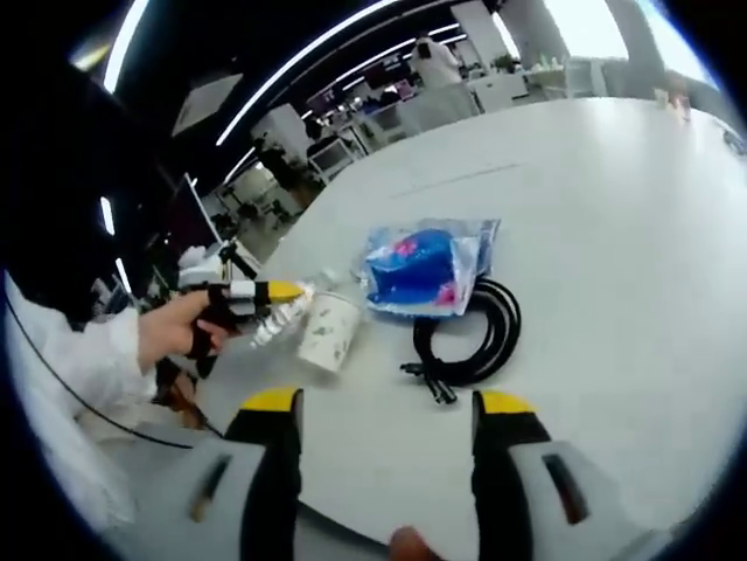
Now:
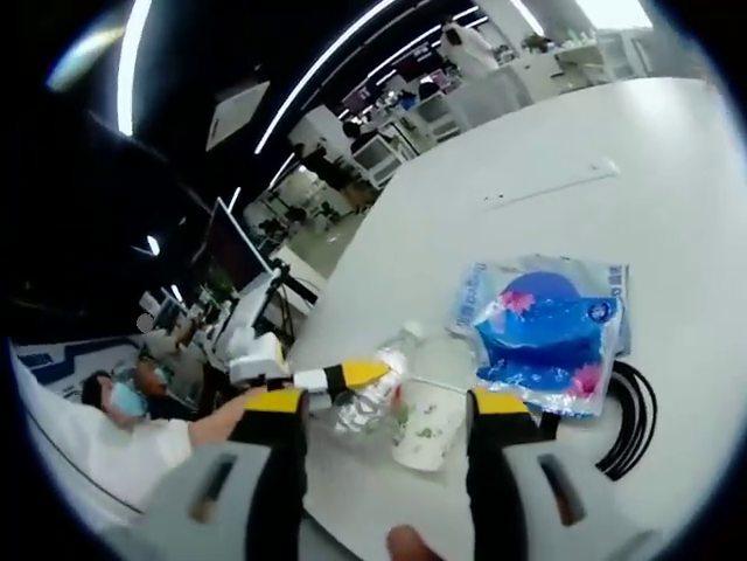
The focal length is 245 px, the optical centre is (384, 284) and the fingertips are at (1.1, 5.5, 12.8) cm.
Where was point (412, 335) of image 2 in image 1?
[327, 277]
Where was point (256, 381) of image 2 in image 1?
[200, 286]
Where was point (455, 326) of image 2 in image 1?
[358, 271]
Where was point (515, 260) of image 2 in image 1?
[412, 223]
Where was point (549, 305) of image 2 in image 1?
[425, 245]
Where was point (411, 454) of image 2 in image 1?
[309, 349]
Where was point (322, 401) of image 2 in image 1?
[248, 307]
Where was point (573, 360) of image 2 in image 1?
[438, 277]
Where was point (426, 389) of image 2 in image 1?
[324, 298]
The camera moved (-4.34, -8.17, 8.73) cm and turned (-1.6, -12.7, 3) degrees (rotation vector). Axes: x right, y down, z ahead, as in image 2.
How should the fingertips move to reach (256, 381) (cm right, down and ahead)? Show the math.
Same point in image 1: (200, 286)
Lens distortion: too large to triangulate
Depth ≈ 23.3 cm
Right of the camera ≈ -14.4 cm
Down from the camera ≈ 10.9 cm
From the fingertips = (right, down, depth) - fingertips = (-14.4, 10.9, 23.3) - (1.1, 5.5, 12.8) = (-15.5, 5.4, 10.5) cm
Between the fingers? no
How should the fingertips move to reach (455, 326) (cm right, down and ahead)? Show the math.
Same point in image 1: (358, 271)
Lens distortion: small
With the camera's turn undone = (358, 271) rotated by (1.6, 12.7, -3) degrees = (412, 264)
Disparity in y = 264 - 326 = -62 px
Pixels from centre = 264 - 284 = -20 px
Depth = (focal length · move down - pixels from centre · move ahead) / disparity = (245 · (-8.17) - (-20) · 8.73) / (-62) = (-2001.65 - (-174.6)) / (-62) = -1827.05 / (-62) = 29.5 cm
Right of the camera ≈ 8.9 cm
Down from the camera ≈ 5.3 cm
From the fingertips = (right, down, depth) - fingertips = (8.9, 5.3, 29.5) - (1.1, 5.5, 12.8) = (7.8, -0.2, 16.7) cm
Between the fingers? no
